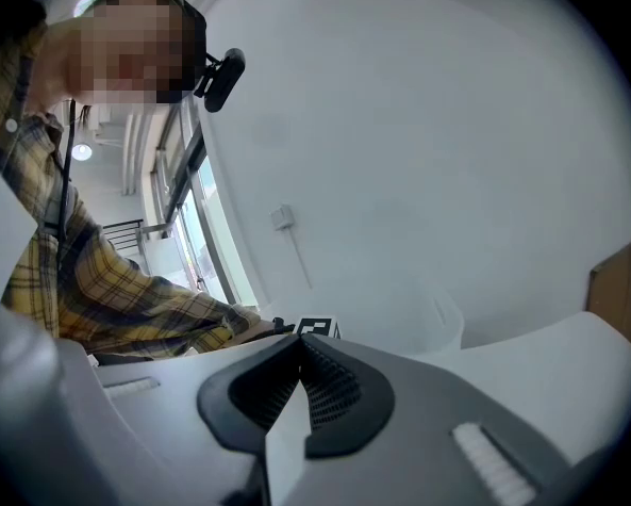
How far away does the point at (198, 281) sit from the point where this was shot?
201.0 centimeters
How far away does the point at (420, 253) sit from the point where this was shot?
42.4 centimeters
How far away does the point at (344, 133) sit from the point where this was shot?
45.0 centimeters
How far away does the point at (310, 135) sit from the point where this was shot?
50.5 centimeters
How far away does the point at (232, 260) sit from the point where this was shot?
153.1 centimeters
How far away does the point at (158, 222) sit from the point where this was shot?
290.5 centimeters
